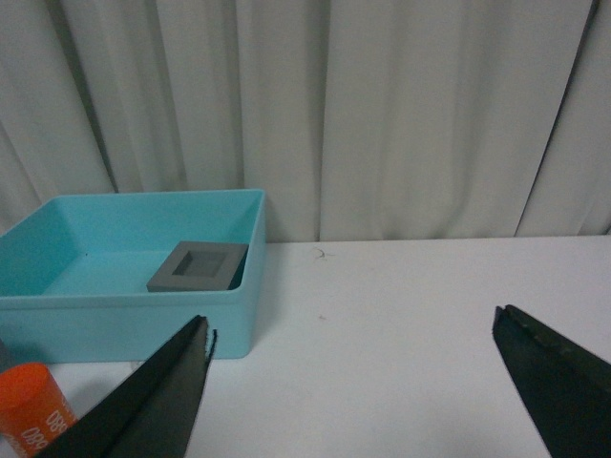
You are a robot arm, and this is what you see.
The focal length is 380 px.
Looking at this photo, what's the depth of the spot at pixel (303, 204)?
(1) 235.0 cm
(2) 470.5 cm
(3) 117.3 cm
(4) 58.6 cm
4
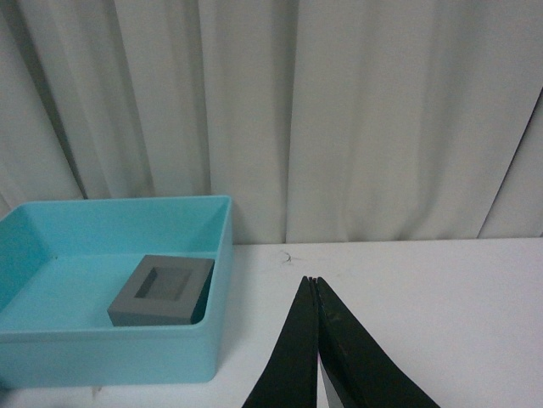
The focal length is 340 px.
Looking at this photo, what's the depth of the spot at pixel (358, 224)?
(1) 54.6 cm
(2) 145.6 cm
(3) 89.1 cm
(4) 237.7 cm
1
